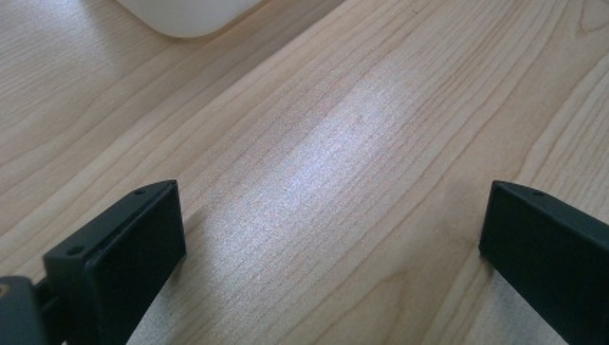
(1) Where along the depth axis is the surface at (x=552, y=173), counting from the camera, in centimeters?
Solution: 11.1 centimetres
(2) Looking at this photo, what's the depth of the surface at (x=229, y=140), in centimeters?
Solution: 11.8 centimetres
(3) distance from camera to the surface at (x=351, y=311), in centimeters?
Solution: 9.2 centimetres
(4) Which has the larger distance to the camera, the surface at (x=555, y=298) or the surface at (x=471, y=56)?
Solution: the surface at (x=471, y=56)
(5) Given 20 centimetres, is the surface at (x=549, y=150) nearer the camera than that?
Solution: yep
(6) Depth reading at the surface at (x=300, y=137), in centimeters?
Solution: 11.8 centimetres
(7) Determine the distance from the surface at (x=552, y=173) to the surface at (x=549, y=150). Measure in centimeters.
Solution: 1.0 centimetres
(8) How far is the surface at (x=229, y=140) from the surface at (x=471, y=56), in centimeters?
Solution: 11.0 centimetres
